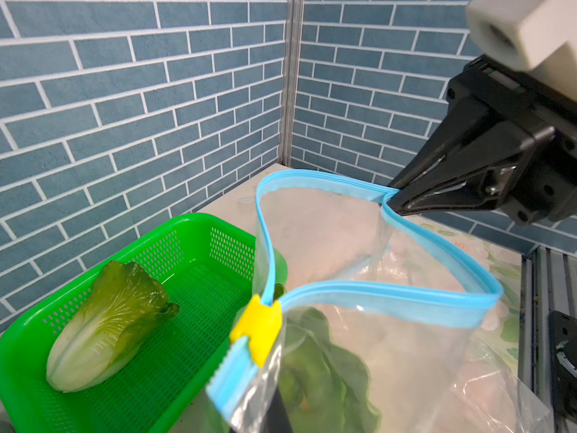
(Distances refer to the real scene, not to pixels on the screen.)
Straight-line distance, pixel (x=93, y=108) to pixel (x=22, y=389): 385 mm.
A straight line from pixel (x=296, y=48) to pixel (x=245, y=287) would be 650 mm long.
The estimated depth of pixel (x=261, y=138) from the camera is 828 mm.
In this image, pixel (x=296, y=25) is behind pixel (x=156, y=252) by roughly 285 mm.
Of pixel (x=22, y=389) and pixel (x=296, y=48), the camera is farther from pixel (x=296, y=48).
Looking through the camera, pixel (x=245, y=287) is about 488 mm away.
